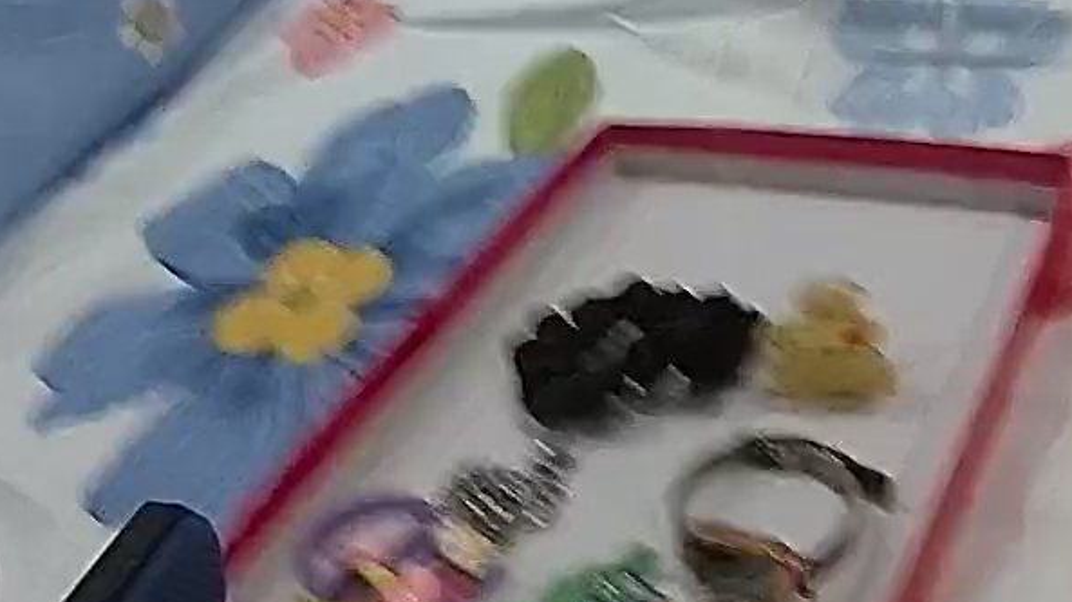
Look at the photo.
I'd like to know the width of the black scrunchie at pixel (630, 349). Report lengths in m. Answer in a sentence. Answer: The true width of the black scrunchie at pixel (630, 349) is 0.049 m.
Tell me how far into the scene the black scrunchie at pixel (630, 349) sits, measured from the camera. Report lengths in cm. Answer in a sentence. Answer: Along the camera's viewing axis, the black scrunchie at pixel (630, 349) is 37.5 cm out.
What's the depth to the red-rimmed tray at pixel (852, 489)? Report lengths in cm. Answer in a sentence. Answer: The red-rimmed tray at pixel (852, 489) lies at roughly 31.5 cm from the camera.
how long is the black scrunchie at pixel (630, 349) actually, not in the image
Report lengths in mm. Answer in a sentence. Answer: The real-world length of the black scrunchie at pixel (630, 349) comes to approximately 88 mm.
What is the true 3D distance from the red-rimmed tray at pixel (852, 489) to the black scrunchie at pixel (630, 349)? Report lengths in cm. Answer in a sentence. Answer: The real-world distance between the red-rimmed tray at pixel (852, 489) and the black scrunchie at pixel (630, 349) is approximately 9.6 cm.
